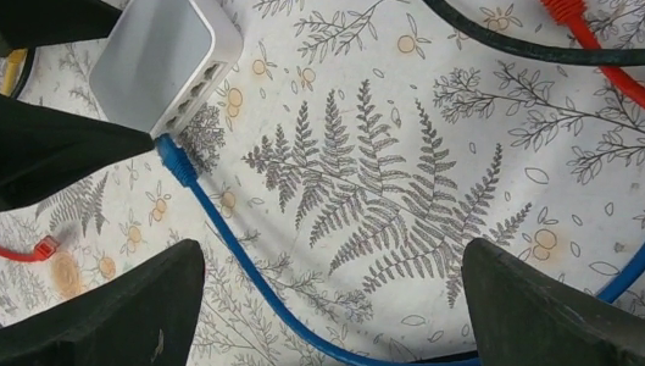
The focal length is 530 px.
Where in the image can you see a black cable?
[515,45]

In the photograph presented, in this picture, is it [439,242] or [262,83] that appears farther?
[262,83]

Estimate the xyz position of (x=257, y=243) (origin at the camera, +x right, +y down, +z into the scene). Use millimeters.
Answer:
(-37, 35, 307)

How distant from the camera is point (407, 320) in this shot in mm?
258

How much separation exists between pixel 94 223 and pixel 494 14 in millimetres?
313

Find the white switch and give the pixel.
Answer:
(162, 64)

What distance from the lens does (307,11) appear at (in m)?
0.271

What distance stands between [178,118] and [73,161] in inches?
2.60

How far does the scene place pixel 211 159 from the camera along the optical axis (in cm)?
31.9

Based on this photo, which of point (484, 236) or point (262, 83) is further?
point (262, 83)

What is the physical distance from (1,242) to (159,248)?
212 mm

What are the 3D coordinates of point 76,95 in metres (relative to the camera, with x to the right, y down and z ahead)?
(-0.180, -0.064, 0.388)

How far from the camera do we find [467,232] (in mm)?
236

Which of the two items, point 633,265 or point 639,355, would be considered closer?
point 639,355

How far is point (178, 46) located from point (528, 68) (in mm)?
184

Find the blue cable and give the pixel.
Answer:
(326,343)

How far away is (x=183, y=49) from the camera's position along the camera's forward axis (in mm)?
291

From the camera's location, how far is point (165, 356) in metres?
0.117

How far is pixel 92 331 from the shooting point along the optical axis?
8.4 centimetres

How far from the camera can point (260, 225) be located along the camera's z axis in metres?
0.303
